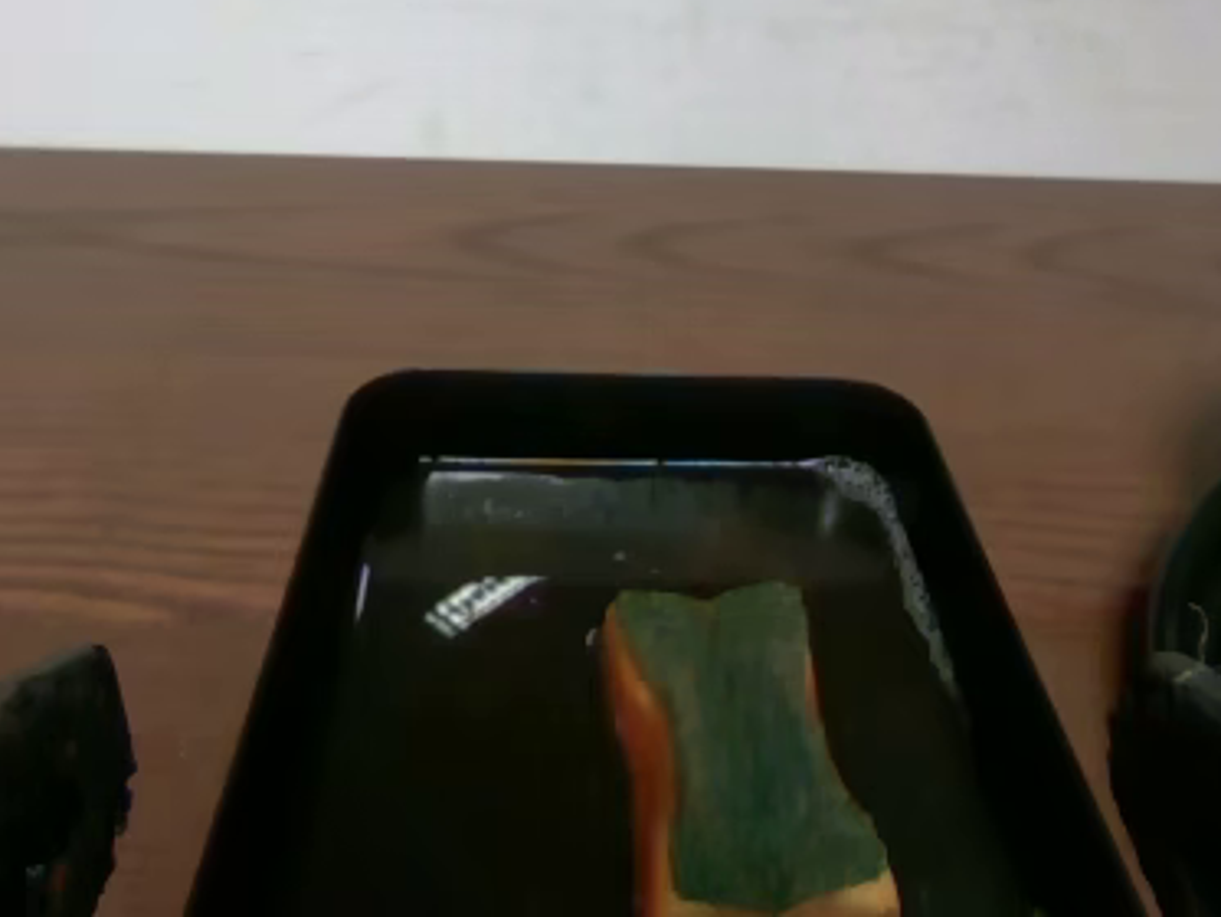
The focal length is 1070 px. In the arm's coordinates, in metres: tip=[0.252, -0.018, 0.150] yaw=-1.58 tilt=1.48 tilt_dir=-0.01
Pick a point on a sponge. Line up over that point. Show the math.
Sponge: pixel (744, 735)
Going straight down, the gripper lands: below the image
Error right in the image ≈ 0.037 m
Error up in the image ≈ 0.100 m
Image right, in the arm's axes = (cos(yaw), sin(yaw)) = (cos(-1.58), sin(-1.58)) = (-0.009, -1.000)
Image up, in the arm's axes = (-sin(yaw), cos(yaw)) = (1.000, -0.009)
Move = error right × image right + error up × image up = 0.037 × (-0.009, -1.000) + 0.100 × (1.000, -0.009) = (0.100, -0.038) m
New position = tip + move = (0.252, -0.018) + (0.100, -0.038) = (0.352, -0.056) m
Distance to move = √(0.100² + (-0.038)²) = 0.107 m
Already lined up (within 0.02 m)? 0.107 ≥ 0.02, so no
